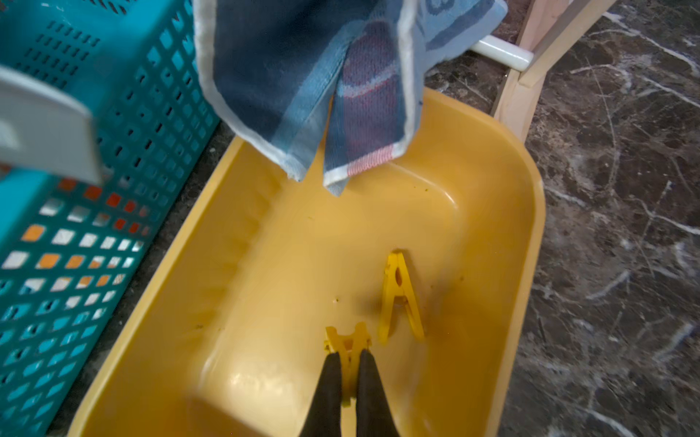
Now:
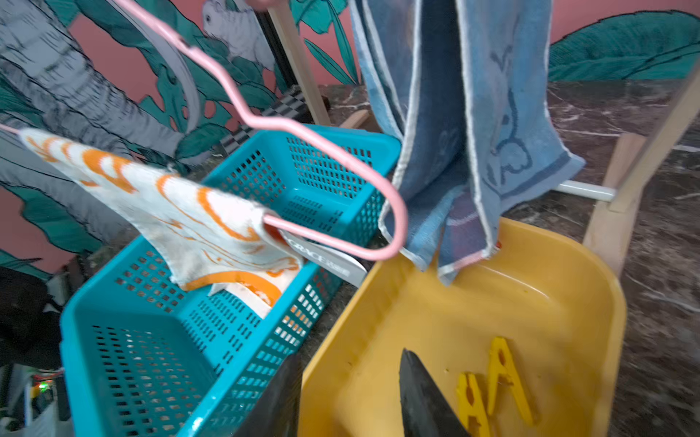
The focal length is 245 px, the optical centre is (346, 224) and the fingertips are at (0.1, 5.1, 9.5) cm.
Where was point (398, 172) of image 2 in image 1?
out of view
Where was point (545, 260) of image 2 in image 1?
[458, 152]
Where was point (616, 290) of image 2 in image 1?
[539, 191]
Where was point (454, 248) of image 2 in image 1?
[348, 139]
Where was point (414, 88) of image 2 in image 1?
out of view
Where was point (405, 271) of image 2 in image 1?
[276, 174]
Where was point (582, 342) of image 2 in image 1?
[487, 250]
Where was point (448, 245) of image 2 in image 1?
[341, 135]
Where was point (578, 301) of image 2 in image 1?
[489, 203]
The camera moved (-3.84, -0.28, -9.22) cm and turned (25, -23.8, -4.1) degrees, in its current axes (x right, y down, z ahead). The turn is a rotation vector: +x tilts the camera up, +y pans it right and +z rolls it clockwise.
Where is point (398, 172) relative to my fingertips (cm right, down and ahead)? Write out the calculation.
Same point in image 1: out of view, so can't triangulate
Depth ≈ 17.7 cm
Right of the camera ≈ 3.8 cm
Down from the camera ≈ -3.5 cm
Offset = (right, down, depth) - fingertips = (3.8, -3.5, 17.7) - (0.1, 5.1, 9.5) = (3.7, -8.6, 8.2) cm
Would the fingertips close on that exact spot? no
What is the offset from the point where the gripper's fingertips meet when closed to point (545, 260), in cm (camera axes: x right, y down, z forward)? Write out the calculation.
Same point in image 1: (458, 152)
Lens distortion: small
With the camera's turn undone = (458, 152) rotated by (-25, 23.8, 4.1) degrees = (618, 272)
Disparity in x = 618 - 545 = 73 px
Pixels from centre = 618 - 346 = 272 px
Depth = (focal length · move right - pixels from centre · move ahead) / disparity = (245 · (-3.84) - 272 · (-9.22)) / 73 = (-940.8 - (-2507.84)) / 73 = 1567.04 / 73 = 21.5 cm
Right of the camera ≈ 17.5 cm
Down from the camera ≈ 3.0 cm
Offset = (right, down, depth) - fingertips = (17.5, 3.0, 21.5) - (0.1, 5.1, 9.5) = (17.4, -2.1, 12.0) cm
Would the fingertips close on that exact spot? no
